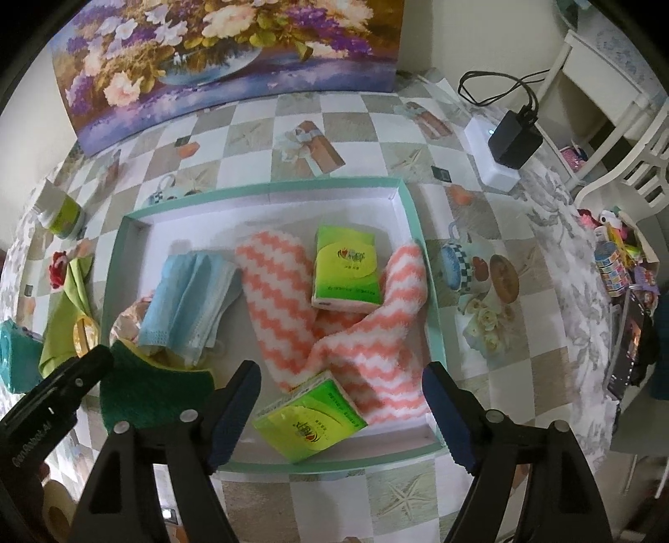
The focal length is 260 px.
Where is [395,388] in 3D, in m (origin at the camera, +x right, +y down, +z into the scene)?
(0.038, 0.062, 0.159)

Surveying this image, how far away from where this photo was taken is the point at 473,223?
23.9cm

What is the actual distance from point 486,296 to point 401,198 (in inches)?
4.86

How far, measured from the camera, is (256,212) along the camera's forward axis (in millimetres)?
224

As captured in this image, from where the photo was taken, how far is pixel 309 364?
0.166 meters

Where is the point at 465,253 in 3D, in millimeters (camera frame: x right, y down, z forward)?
(124, -40, 228)

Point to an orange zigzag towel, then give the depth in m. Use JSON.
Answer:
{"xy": [367, 333], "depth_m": 0.158}

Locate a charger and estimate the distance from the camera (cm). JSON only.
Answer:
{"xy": [511, 137], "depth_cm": 19.6}

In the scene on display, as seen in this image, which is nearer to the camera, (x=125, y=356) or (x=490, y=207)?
(x=125, y=356)

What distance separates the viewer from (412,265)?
0.175m

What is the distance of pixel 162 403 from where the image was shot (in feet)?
0.449

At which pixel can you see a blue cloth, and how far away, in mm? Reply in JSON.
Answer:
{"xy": [187, 301], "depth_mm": 173}

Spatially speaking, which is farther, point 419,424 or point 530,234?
point 530,234

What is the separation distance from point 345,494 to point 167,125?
1.712 feet

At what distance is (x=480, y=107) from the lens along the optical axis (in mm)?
318

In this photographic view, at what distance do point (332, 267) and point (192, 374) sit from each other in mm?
124

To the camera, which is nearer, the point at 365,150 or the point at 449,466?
the point at 449,466

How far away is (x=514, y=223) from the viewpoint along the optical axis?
0.246 metres

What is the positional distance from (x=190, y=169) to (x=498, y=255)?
36.1 cm

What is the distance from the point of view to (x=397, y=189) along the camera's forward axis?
0.221m

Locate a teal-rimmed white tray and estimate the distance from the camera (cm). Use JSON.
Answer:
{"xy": [267, 189], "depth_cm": 21.1}

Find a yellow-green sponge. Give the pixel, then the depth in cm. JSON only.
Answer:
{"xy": [141, 393], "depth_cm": 13.2}
